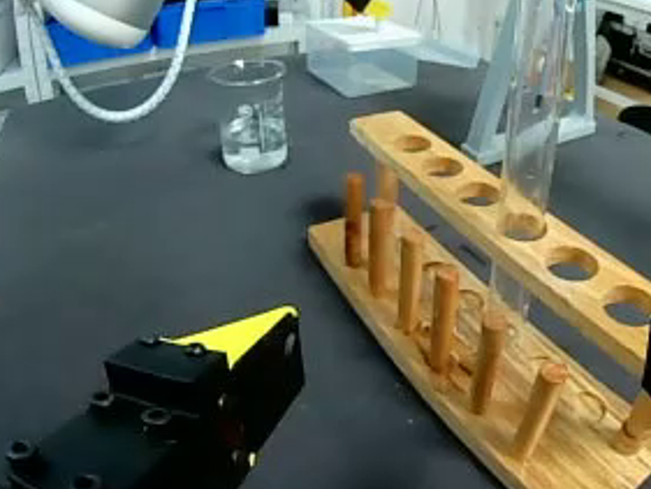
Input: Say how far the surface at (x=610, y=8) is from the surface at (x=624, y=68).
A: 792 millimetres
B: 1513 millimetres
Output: B
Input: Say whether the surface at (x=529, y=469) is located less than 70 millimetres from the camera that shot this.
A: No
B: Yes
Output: A
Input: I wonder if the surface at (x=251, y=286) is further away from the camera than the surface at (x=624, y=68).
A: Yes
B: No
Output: B
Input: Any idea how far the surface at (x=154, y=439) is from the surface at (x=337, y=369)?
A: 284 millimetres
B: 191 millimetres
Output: B
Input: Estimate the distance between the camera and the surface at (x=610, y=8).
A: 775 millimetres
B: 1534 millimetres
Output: B
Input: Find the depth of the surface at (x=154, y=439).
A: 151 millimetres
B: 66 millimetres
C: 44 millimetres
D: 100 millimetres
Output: B
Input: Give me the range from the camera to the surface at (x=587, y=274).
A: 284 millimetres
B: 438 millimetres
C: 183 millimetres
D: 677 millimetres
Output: A
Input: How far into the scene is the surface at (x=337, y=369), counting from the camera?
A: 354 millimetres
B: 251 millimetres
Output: B
